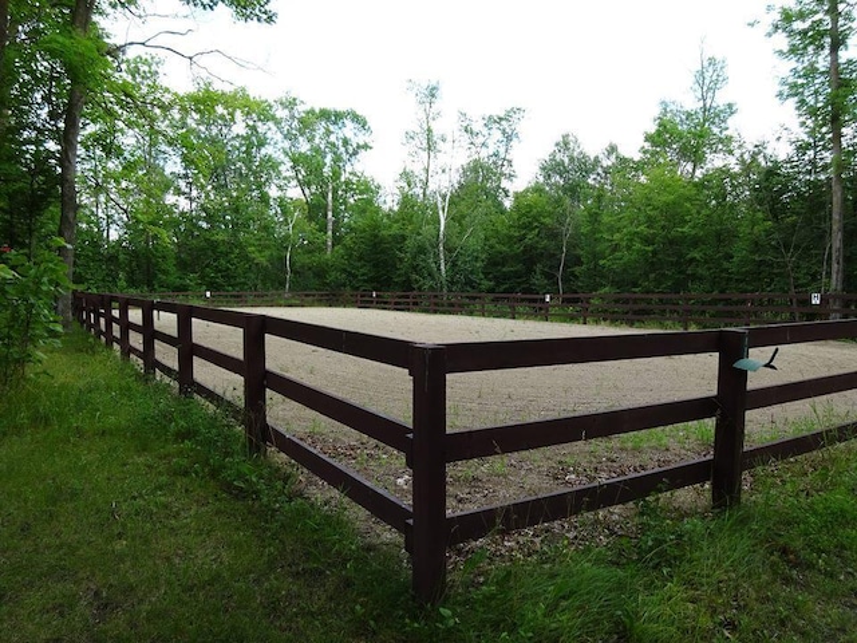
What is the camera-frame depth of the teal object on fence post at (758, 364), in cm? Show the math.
Opposite edges: (733, 366), (778, 352)
Physical size across the line of sight ≈ 26.4 cm
Apparent size = sqrt((778 - 733)^2 + (366 - 352)^2) = 47 px
Focal length ≈ 560 px
Distance = focal length * physical size / apparent size = 560 * 26.4 / 47 = 314.6 cm
